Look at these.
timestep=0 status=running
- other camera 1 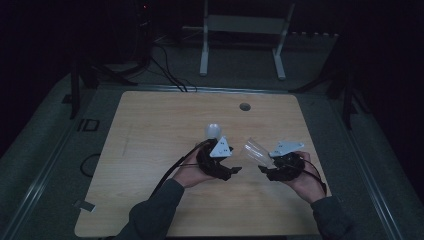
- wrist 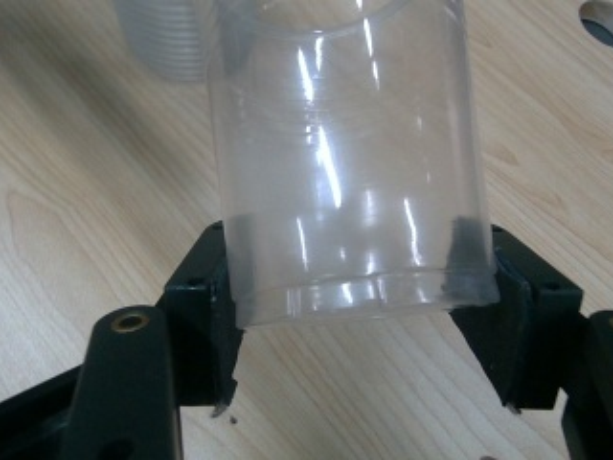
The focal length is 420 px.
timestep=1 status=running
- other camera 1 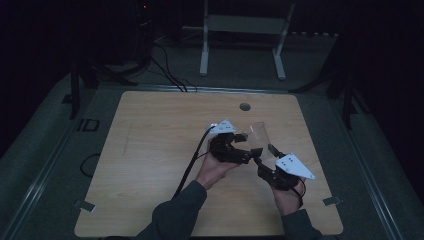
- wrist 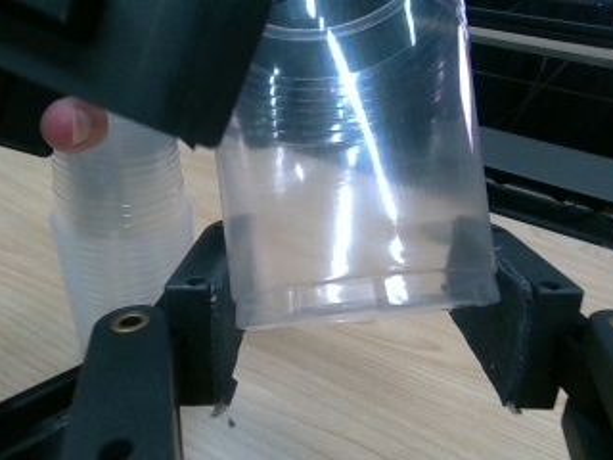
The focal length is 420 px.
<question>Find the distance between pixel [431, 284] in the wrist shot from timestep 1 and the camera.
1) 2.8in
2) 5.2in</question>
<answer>1) 2.8in</answer>
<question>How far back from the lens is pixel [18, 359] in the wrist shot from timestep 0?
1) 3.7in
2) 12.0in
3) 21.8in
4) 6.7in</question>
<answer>4) 6.7in</answer>
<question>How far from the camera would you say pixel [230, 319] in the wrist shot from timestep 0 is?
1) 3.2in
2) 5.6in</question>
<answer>1) 3.2in</answer>
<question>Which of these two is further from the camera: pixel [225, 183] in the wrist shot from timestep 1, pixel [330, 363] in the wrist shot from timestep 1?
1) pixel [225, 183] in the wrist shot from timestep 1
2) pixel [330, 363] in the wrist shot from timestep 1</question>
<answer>2) pixel [330, 363] in the wrist shot from timestep 1</answer>
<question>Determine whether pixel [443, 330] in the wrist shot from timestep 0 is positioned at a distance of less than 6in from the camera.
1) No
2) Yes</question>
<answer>1) No</answer>
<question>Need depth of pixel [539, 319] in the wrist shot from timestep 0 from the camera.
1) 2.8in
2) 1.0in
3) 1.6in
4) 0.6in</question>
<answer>1) 2.8in</answer>
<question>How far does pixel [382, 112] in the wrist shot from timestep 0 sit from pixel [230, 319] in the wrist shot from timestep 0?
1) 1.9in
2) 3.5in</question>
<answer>1) 1.9in</answer>
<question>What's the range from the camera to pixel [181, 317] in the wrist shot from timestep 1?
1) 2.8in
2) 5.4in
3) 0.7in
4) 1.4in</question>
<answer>1) 2.8in</answer>
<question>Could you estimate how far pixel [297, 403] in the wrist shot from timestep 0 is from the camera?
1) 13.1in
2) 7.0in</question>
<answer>2) 7.0in</answer>
